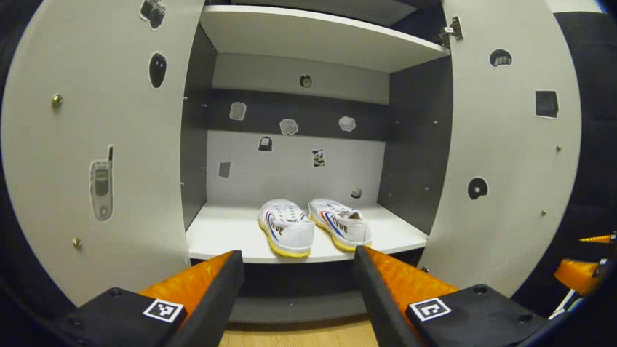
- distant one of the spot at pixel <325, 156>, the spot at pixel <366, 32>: The spot at pixel <325, 156>.
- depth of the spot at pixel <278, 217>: 17.5 inches.
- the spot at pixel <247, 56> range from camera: 19.8 inches.
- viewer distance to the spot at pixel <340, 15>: 20.1 inches.
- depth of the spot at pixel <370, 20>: 20.5 inches.
